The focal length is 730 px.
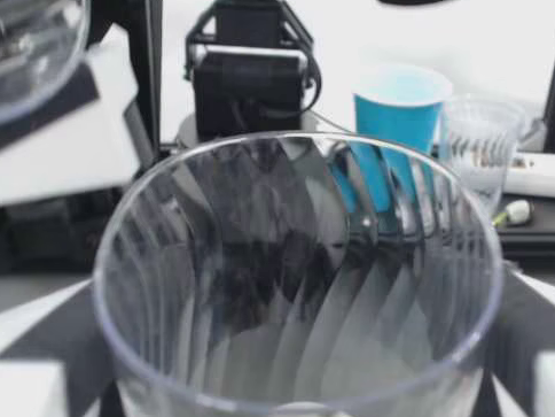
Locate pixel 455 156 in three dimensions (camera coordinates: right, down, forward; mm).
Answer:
(160, -46, 652)

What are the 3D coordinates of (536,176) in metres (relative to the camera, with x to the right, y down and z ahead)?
(0.249, -0.031, 0.697)

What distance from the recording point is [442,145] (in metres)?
0.663

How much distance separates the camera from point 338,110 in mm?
804

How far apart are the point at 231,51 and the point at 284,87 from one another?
0.163 feet

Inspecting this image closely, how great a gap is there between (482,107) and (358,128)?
11.4 cm

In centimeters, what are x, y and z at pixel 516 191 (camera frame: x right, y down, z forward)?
(23.3, -1.7, 70.7)

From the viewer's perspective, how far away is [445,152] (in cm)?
66.3

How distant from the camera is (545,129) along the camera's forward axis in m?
0.745

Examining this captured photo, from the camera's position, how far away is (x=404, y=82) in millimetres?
669

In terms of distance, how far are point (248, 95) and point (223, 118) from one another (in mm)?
31

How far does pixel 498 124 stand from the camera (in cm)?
64.0

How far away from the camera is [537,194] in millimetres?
707

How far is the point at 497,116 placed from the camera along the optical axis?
2.128 ft

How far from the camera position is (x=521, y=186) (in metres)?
0.703

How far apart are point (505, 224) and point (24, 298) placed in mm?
414
